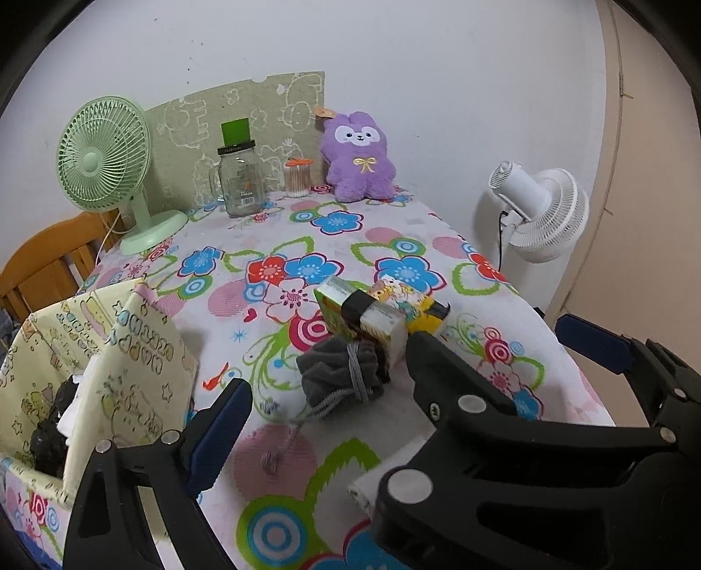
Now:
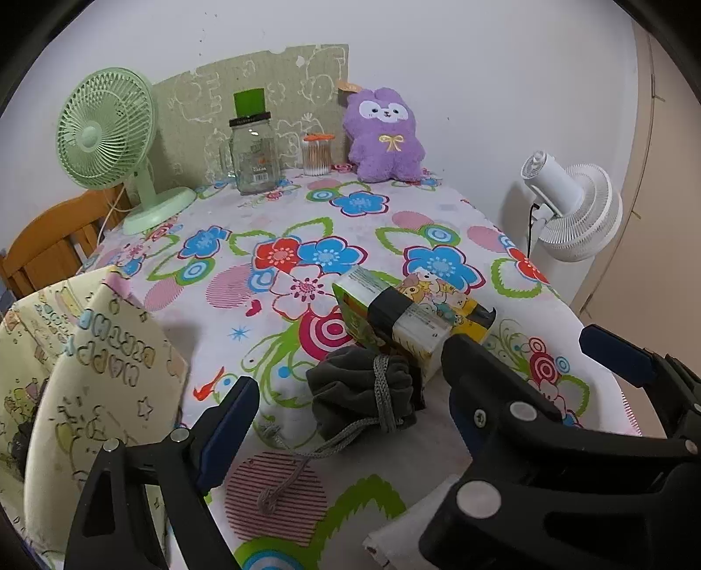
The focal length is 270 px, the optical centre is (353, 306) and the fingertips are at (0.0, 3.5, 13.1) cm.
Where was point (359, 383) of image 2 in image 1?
[336, 362]
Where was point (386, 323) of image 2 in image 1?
[357, 317]
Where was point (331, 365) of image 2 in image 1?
[315, 351]
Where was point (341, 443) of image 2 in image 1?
[325, 409]
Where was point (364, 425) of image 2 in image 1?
[342, 395]
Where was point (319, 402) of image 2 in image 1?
[305, 378]
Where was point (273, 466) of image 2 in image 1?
[272, 436]
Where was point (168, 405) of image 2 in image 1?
[183, 393]
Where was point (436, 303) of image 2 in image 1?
[398, 302]
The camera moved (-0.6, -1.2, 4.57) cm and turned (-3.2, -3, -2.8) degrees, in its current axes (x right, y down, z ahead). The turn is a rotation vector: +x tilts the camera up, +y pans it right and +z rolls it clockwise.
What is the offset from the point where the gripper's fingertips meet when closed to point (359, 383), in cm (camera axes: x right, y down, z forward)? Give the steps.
In image 1: (336, 362)
Lens distortion: small
With the camera's turn undone = (336, 362) rotated by (3.2, 3, 2.8) degrees = (348, 346)
Disparity in y = 346 - 383 = -37 px
Pixels from centre = 346 - 306 = 40 px
Depth = (focal length * move down - pixels from centre * move ahead) / disparity = (270 * (-1.2) - 40 * 4.57) / (-37) = (-324 - 182.8) / (-37) = -506.8 / (-37) = 13.7 cm
Right of the camera = (x - centre x) * depth / focal length = (359 - 353) * 13.7 / 270 = 0.3 cm
Down from the camera = (y - centre y) * depth / focal length = (383 - 306) * 13.7 / 270 = 3.9 cm
Offset = (right, down, depth) - fingertips = (0.3, 3.9, 13.7) - (0.0, 3.5, 13.1) = (0.3, 0.4, 0.6) cm
Is that point where the fingertips would close? yes
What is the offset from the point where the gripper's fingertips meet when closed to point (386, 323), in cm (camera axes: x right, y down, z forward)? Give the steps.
In image 1: (357, 317)
Lens distortion: small
With the camera's turn undone = (357, 317) rotated by (3.2, 3, 2.8) degrees = (371, 302)
Disparity in y = 302 - 323 = -21 px
Pixels from centre = 302 - 306 = -4 px
Depth = (focal length * move down - pixels from centre * move ahead) / disparity = (270 * (-1.2) - (-4) * 4.57) / (-21) = (-324 - (-18.28)) / (-21) = -305.72 / (-21) = 14.6 cm
Right of the camera = (x - centre x) * depth / focal length = (386 - 353) * 14.6 / 270 = 1.8 cm
Down from the camera = (y - centre y) * depth / focal length = (323 - 306) * 14.6 / 270 = 0.9 cm
Offset = (right, down, depth) - fingertips = (1.8, 0.9, 14.6) - (0.0, 3.5, 13.1) = (1.8, -2.6, 1.5) cm
Is that point where the fingertips would close? no
